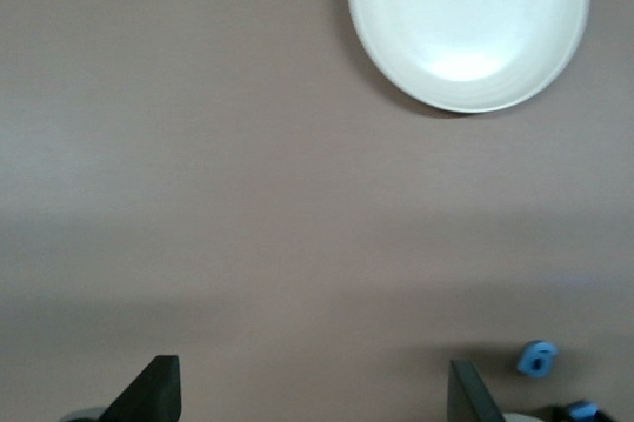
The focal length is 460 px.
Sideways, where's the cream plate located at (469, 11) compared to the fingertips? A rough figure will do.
12 cm to the right
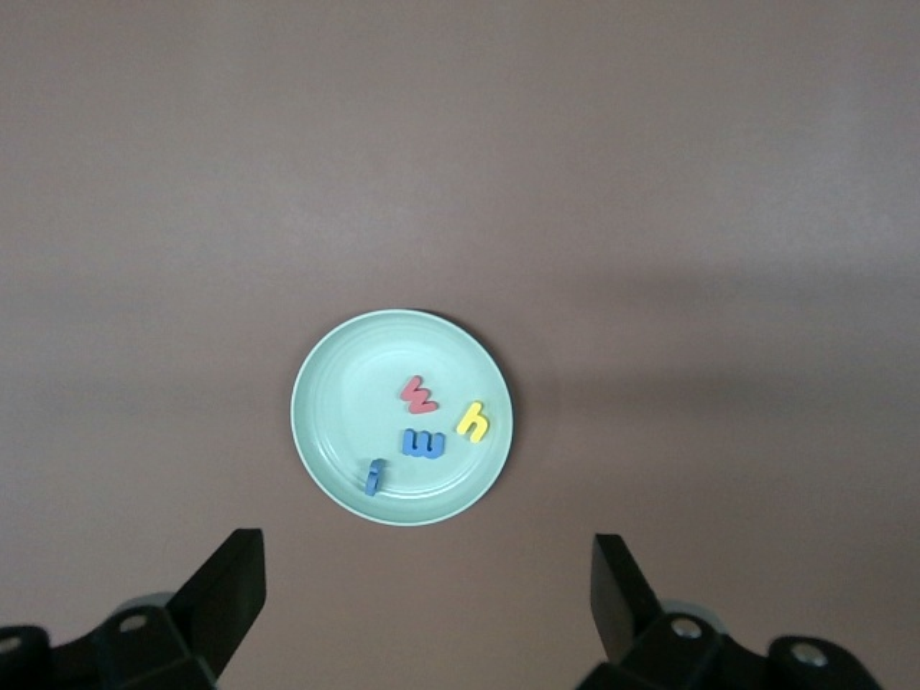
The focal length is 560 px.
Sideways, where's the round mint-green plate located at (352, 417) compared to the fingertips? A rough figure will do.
9 cm to the left
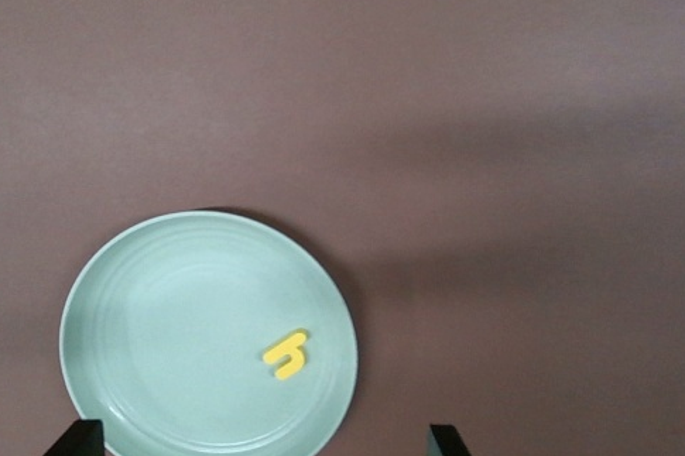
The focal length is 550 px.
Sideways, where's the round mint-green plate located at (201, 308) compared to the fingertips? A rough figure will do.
6 cm to the left
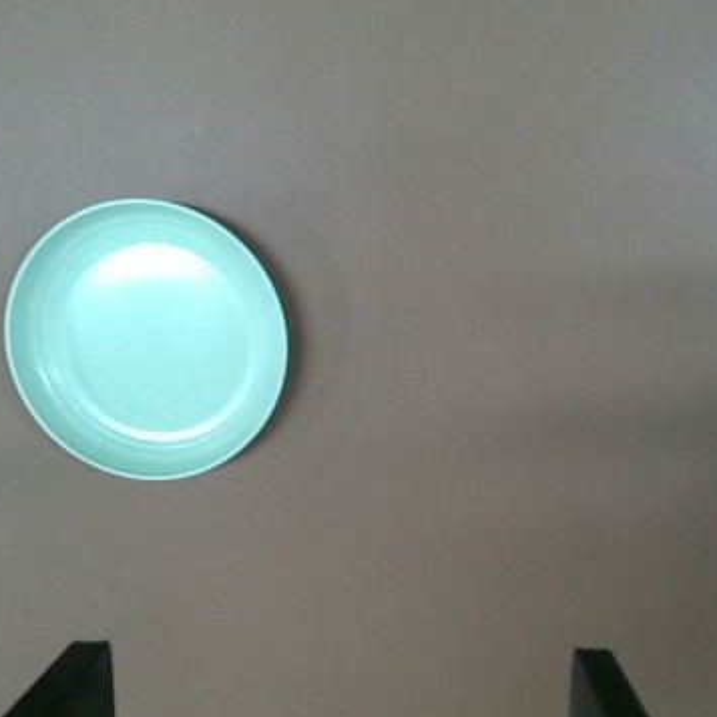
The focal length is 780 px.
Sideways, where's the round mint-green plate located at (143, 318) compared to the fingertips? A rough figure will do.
17 cm to the left
